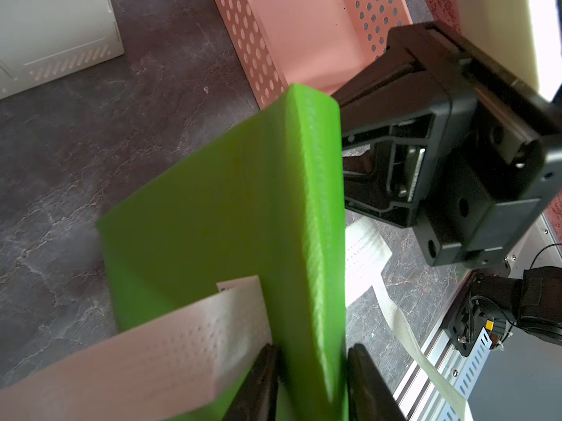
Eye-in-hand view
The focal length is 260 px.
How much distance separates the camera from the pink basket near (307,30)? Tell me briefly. Maybe 34.5 cm.
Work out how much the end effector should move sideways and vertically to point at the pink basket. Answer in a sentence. Move 0.8 cm to the left and 13.3 cm up to align with the pink basket.
